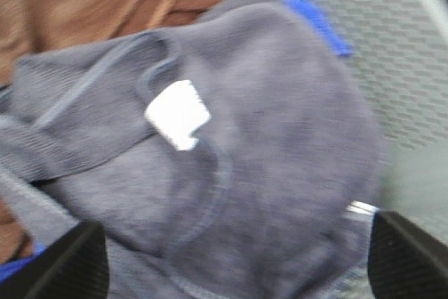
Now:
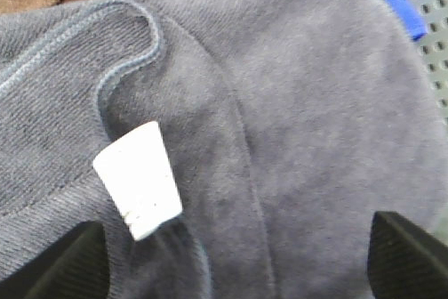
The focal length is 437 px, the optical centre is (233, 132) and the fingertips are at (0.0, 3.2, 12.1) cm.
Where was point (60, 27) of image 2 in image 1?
[114, 49]
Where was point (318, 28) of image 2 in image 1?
[271, 46]
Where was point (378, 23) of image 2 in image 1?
[310, 40]
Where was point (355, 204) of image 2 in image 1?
[315, 161]
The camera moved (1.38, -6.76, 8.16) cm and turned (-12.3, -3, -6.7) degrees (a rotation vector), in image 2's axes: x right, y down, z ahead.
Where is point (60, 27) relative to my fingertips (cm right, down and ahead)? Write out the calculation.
Same point in image 1: (114, 49)
Lens distortion: small
Corrected for the turn = (114, 49) rotated by (12.3, 3, 6.7) degrees = (148, -65)
Shift in y = -65 − 27 = -92 px
Pixels from centre = -65 − 132 = -197 px
Depth = (focal length × move down − pixels from centre × move ahead) ÷ shift = (437 × (-6.76) − (-197) × 8.16) ÷ (-92) = (-2954.12 − (-1607.52)) ÷ (-92) = -1346.6 ÷ (-92) = 14.6 cm
Right of the camera = (x − centre x) × depth ÷ focal length = (60 − 233) × 14.6 ÷ 437 = -5.8 cm
Down from the camera = (y − centre y) × depth ÷ focal length = (27 − 132) × 14.6 ÷ 437 = -3.5 cm
Offset = (right, down, depth) − fingertips = (-5.8, -3.5, 14.6) − (0.0, 3.2, 12.1) = (-5.8, -6.7, 2.5) cm
Between the fingers? no
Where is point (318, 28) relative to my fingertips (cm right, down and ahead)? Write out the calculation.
Same point in image 1: (271, 46)
Lens distortion: small
Corrected for the turn = (271, 46) rotated by (12.3, 3, 6.7) degrees = (314, -51)
Shift in y = -51 − 28 = -79 px
Pixels from centre = -51 − 132 = -183 px
Depth = (focal length × move down − pixels from centre × move ahead) ÷ shift = (437 × (-6.76) − (-183) × 8.16) ÷ (-79) = (-2954.12 − (-1493.28)) ÷ (-79) = -1460.84 ÷ (-79) = 18.5 cm
Right of the camera = (x − centre x) × depth ÷ focal length = (318 − 233) × 18.5 ÷ 437 = 3.6 cm
Down from the camera = (y − centre y) × depth ÷ focal length = (28 − 132) × 18.5 ÷ 437 = -4.4 cm
Offset = (right, down, depth) − fingertips = (3.6, -4.4, 18.5) − (0.0, 3.2, 12.1) = (3.6, -7.6, 6.4) cm
Between the fingers? no
